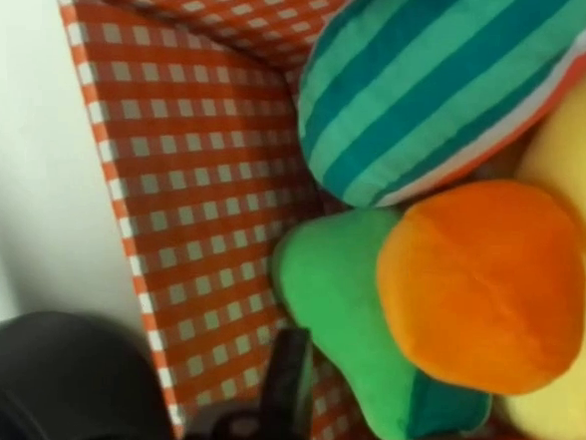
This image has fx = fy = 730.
> Given the watermelon plushie at (481, 49) and the green plushie at (346, 317), return the one closer to the camera.
The watermelon plushie
> how far away is the point at (10, 211) from the green plushie at (346, 317)
~18.9 centimeters
> ok so the point at (269, 18) and the point at (574, 46), which one is further away from the camera in this shot
The point at (269, 18)
